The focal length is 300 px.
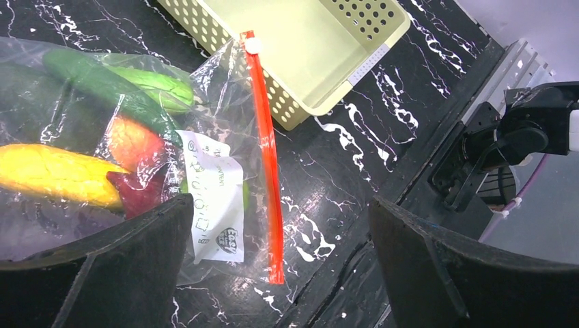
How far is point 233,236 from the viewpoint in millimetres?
269

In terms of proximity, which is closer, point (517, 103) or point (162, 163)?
point (162, 163)

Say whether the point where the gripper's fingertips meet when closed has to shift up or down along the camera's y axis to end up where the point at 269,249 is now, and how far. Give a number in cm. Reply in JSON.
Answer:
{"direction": "down", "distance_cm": 5.7}

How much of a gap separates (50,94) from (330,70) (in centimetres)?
32.2

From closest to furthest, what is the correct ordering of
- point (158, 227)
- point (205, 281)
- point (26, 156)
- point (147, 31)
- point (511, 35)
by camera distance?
point (158, 227) → point (26, 156) → point (205, 281) → point (147, 31) → point (511, 35)

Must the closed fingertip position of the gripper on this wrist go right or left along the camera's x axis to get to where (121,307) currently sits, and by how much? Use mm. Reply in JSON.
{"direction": "left", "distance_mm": 45}

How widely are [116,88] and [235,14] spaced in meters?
0.207

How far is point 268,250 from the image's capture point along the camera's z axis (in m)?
0.270

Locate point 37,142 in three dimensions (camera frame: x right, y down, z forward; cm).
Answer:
(-20.6, -2.0, 24.3)

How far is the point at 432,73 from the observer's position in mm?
479

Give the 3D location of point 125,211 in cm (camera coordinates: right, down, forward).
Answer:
(-13.2, 3.7, 24.5)

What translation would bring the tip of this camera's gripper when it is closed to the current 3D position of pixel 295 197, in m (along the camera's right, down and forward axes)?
(0.016, 0.020, 0.212)

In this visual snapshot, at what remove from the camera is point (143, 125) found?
10.23 inches

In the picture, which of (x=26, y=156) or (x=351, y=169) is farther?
(x=351, y=169)

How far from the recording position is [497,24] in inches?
22.17

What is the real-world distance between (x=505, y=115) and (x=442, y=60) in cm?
17.2

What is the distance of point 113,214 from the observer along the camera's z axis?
0.246 m

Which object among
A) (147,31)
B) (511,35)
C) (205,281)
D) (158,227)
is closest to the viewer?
(158,227)

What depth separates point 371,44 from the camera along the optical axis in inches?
16.87

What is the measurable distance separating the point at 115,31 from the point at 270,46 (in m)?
0.188

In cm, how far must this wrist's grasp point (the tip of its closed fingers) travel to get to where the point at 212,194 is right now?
11.4

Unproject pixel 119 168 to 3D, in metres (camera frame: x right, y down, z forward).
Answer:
(-0.145, 0.001, 0.258)

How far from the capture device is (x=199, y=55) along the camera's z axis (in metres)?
0.365

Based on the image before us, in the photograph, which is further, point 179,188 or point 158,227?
point 179,188

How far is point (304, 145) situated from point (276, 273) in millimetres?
172

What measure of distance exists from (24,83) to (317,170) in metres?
0.301

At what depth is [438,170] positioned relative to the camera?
1.411ft
